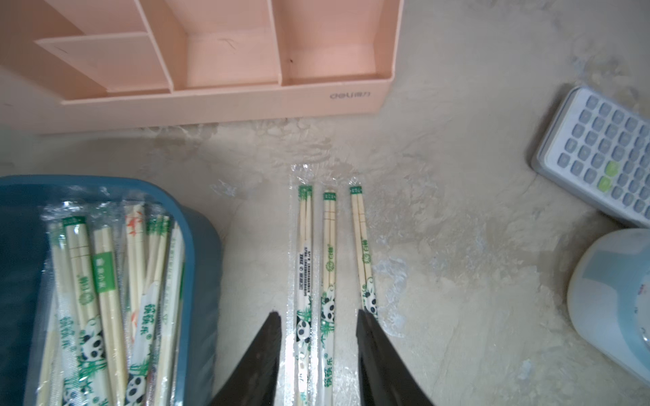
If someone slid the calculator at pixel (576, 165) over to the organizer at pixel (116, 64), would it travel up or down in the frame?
Up
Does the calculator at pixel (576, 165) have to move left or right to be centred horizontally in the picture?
Left
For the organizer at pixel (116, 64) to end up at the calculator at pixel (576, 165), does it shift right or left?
Right
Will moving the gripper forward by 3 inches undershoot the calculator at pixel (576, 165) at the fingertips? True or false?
True
